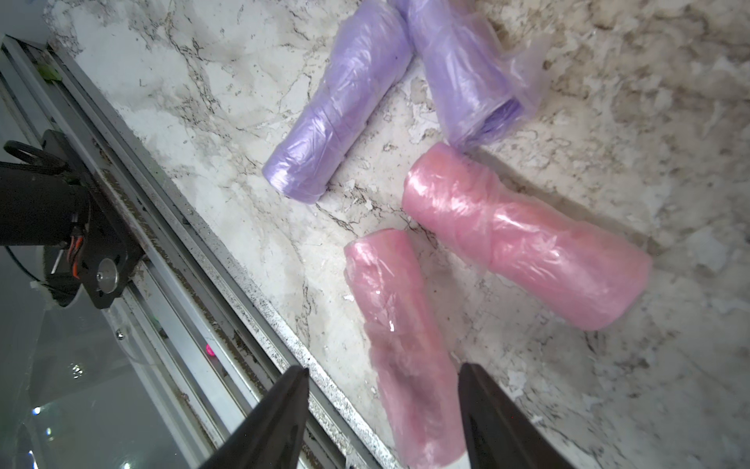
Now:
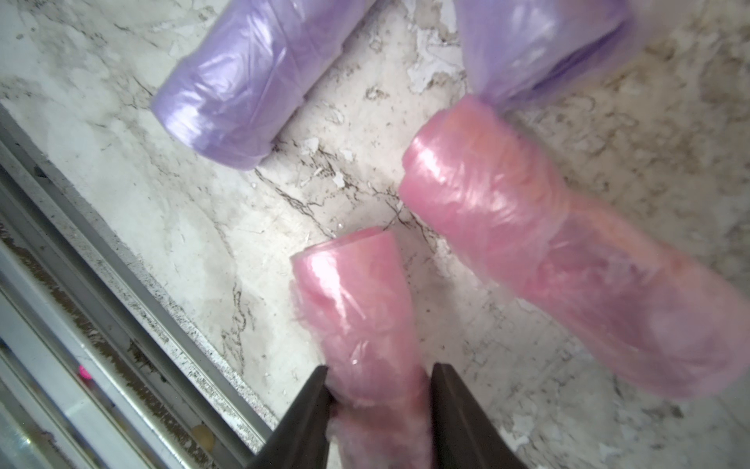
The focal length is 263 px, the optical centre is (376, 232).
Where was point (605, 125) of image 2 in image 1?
[547, 147]
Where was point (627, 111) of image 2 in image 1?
[561, 136]
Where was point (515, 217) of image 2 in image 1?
[466, 211]
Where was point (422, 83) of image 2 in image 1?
[418, 137]
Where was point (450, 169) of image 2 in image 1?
[426, 187]
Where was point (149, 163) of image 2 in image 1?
[252, 207]
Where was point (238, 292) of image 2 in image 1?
[306, 287]
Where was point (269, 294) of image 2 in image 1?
[326, 287]
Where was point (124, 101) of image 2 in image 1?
[240, 171]
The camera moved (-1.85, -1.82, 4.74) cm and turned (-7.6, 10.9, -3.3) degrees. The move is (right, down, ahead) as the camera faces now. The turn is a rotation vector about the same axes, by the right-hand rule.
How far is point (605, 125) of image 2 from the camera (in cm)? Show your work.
In image 1: (547, 147)
Lens distortion: small
Without the rotation = (547, 147) rotated by (7.6, -10.9, 3.3) degrees = (494, 126)
Disparity in x = 494 - 605 = -111 px
Pixels from centre = 494 - 376 = 118 px
Depth = (focal length * move right - pixels from centre * move ahead) / disparity = (263 * (-1.85) - 118 * 4.74) / (-111) = (-486.55 - 559.32) / (-111) = -1045.87 / (-111) = 9.4 cm
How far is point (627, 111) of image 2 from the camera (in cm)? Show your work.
In image 1: (561, 136)
Lens distortion: small
Without the rotation = (561, 136) rotated by (7.6, -10.9, 3.3) degrees = (507, 116)
Disparity in x = 507 - 627 = -120 px
Pixels from centre = 507 - 376 = 131 px
Depth = (focal length * move right - pixels from centre * move ahead) / disparity = (263 * (-1.85) - 131 * 4.74) / (-120) = (-486.55 - 620.94) / (-120) = -1107.49 / (-120) = 9.2 cm
